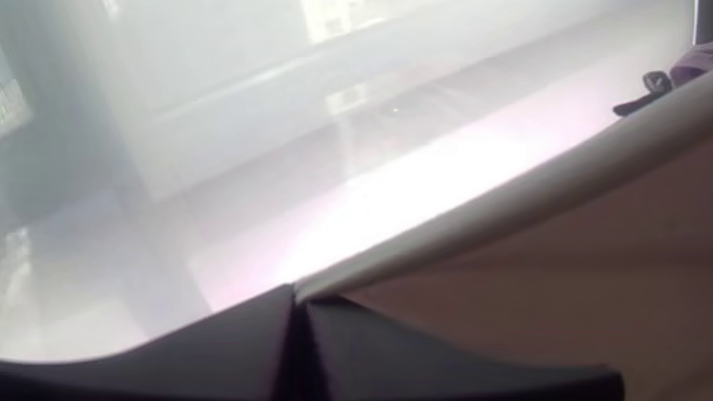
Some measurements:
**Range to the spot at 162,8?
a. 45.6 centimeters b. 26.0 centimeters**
a. 45.6 centimeters

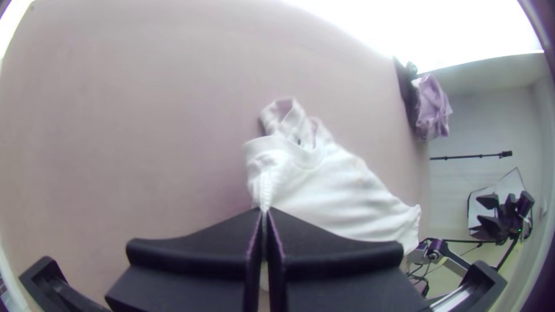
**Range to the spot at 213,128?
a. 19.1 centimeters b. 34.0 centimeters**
a. 19.1 centimeters

